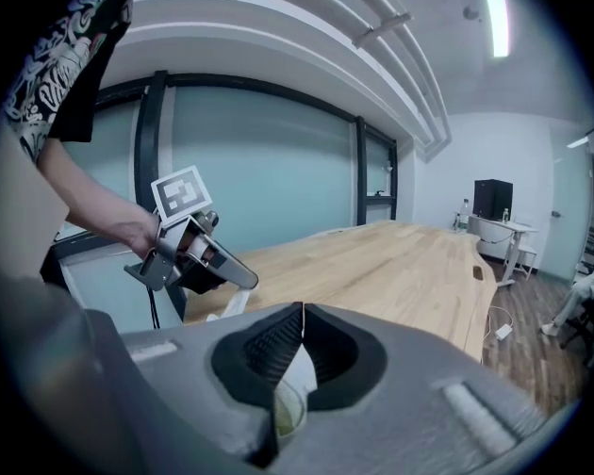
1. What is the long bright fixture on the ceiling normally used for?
Lighting the room
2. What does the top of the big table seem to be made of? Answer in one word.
Wood
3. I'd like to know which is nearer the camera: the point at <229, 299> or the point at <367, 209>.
point at <229, 299>
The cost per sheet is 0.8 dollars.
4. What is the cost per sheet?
0.8 dollars
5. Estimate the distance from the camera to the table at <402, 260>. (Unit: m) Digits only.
0.41
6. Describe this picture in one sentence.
A person's arm holds a gripper device with a square black-and-white marker over a large table in an office-like room, with another gripper in the foreground.
